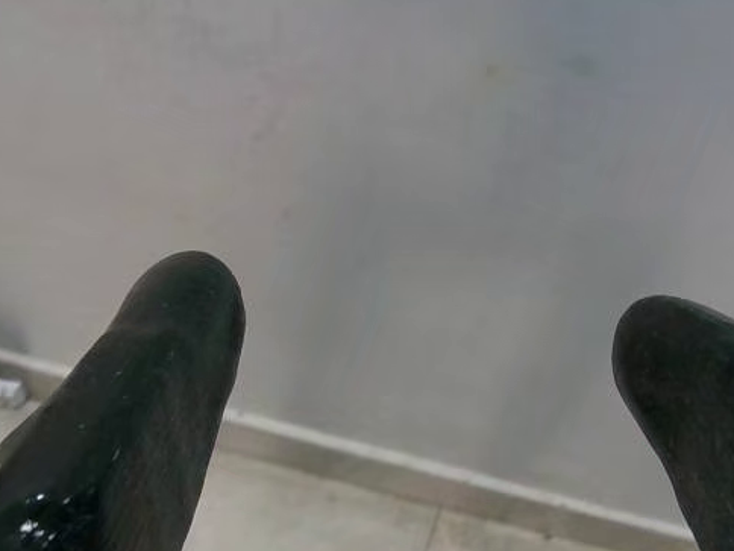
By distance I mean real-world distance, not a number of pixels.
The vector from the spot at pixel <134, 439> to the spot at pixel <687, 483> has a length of 2.7 inches.
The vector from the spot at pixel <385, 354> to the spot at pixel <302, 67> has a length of 14.7 inches.
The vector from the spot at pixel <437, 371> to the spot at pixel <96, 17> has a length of 21.2 inches.
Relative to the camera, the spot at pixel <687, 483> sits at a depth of 3.2 inches.
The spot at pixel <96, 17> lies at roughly 22.6 inches from the camera.
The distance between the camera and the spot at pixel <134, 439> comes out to 2.4 inches.
